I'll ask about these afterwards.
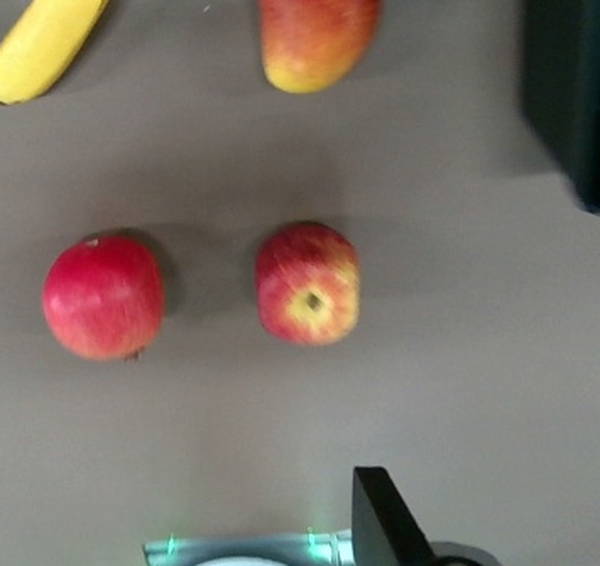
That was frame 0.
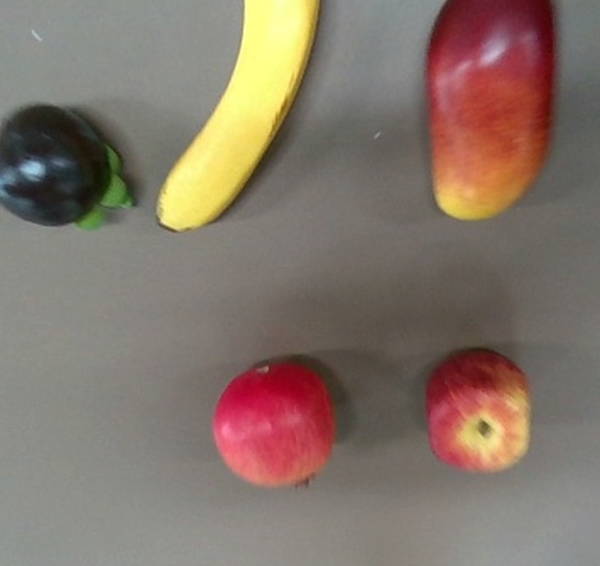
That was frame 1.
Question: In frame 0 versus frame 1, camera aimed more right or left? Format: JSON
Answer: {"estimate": "right"}

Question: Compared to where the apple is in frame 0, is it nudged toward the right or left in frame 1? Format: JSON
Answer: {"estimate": "right"}

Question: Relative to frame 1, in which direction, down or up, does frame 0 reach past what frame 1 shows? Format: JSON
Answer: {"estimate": "down"}

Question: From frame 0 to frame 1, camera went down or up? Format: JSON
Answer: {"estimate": "up"}

